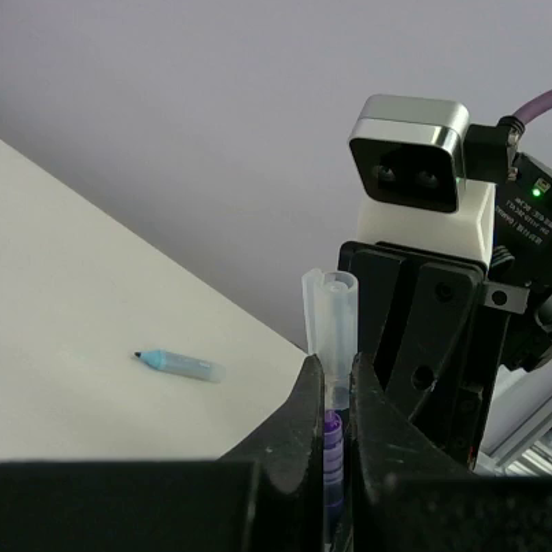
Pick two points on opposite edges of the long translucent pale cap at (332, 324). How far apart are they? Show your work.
Actual span ≈ 1.3 cm
Endpoints: (306, 324), (356, 324)
Apparent span = 356 - 306 = 50 px
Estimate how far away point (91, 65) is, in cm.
73.9
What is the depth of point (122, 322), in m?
0.591
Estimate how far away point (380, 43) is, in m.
0.677
